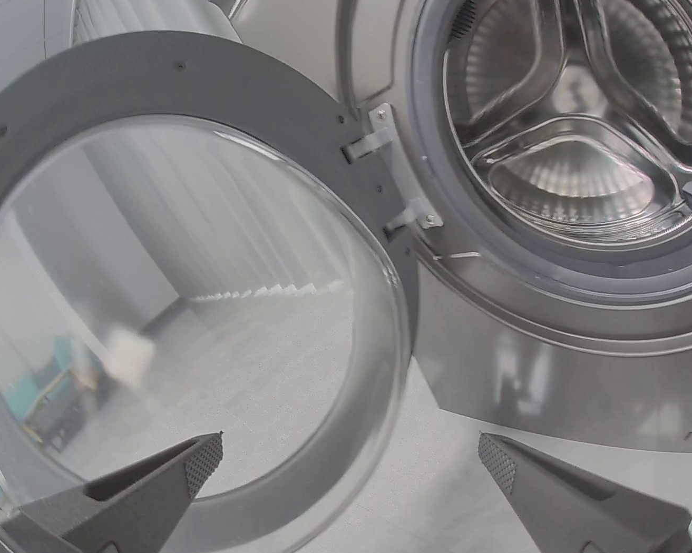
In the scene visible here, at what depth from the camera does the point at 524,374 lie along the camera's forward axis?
1.022 ft

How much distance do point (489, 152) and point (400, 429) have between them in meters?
0.58

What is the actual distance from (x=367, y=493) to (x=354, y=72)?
64.1 cm

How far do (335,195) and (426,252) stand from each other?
0.14 m

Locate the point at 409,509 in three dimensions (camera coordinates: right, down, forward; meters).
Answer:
(0.112, 0.399, 0.370)

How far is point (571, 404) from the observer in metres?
0.28

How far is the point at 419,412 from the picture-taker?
1.786 feet

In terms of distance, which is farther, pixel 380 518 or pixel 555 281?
pixel 380 518

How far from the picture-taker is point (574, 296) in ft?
0.70

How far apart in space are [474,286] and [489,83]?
0.36m

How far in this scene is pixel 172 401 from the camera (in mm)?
1155

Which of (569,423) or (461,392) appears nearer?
(569,423)

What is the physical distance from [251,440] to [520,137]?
979 millimetres

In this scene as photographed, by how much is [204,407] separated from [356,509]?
84.2 cm

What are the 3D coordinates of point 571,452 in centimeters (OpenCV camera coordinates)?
(36.5, 27.4, 30.9)

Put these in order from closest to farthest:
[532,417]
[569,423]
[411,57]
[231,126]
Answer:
[231,126] < [411,57] < [569,423] < [532,417]

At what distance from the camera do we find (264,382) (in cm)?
95.3

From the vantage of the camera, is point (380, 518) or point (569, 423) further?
point (380, 518)

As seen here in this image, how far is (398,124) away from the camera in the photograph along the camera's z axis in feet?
0.78

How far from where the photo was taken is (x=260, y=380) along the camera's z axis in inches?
38.37

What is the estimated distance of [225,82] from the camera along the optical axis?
0.17 metres

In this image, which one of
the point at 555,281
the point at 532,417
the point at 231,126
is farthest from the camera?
the point at 532,417

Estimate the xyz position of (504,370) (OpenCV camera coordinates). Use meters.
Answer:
(0.218, 0.126, 0.332)
